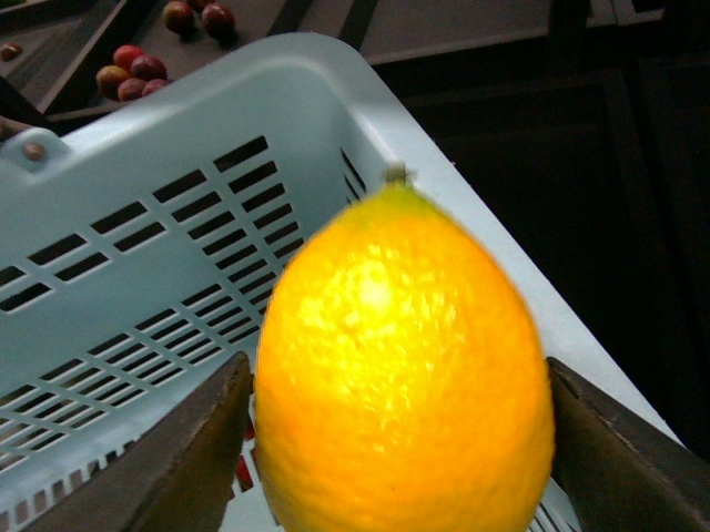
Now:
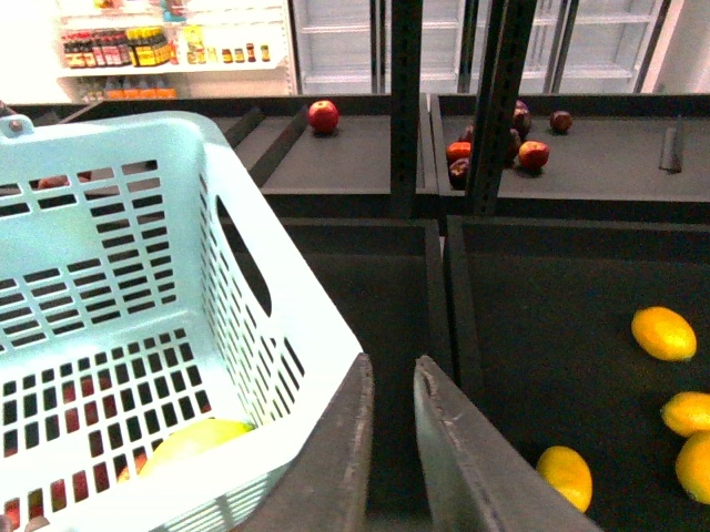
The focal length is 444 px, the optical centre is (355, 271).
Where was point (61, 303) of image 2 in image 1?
[188, 337]
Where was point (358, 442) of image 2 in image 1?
on the gripper
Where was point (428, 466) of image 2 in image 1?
on the gripper
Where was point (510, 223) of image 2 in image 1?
out of view
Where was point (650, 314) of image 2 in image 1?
out of view
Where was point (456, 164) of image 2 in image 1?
out of view
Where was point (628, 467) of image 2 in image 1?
out of view
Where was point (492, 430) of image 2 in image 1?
on the gripper
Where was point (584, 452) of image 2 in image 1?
out of view
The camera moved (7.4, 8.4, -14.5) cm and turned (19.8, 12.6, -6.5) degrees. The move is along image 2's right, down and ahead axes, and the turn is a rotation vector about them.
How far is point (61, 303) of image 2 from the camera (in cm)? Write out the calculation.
Match in image 1: (188, 337)
Lens distortion: small
Corrected for the turn = (188, 337) rotated by (-19.8, -12.6, 6.5) degrees = (14, 499)
Shift in y = 499 - 303 = 196 px
Pixels from centre = 499 - 271 = 228 px
Depth = (focal length * move down - pixels from centre * move ahead) / shift = (444 * 8.4 - 228 * (-14.5)) / 196 = (3729.6 - (-3306)) / 196 = 7035.6 / 196 = 35.9 cm
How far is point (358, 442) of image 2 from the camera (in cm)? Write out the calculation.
Match in image 1: it moves with the camera, so can't triangulate
Depth by eye ~ 7.1 cm
